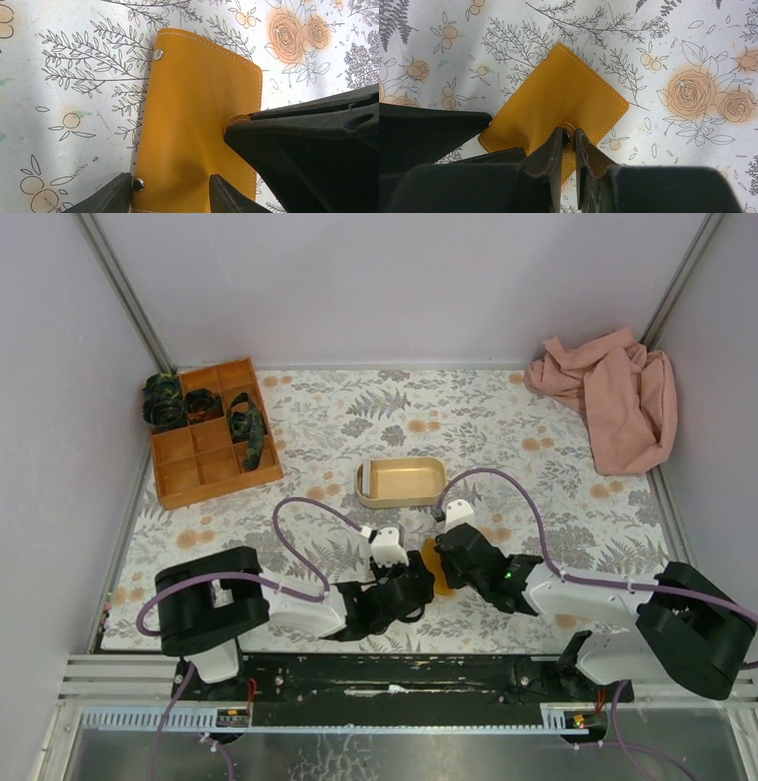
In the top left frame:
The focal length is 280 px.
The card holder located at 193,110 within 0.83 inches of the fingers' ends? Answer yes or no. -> No.
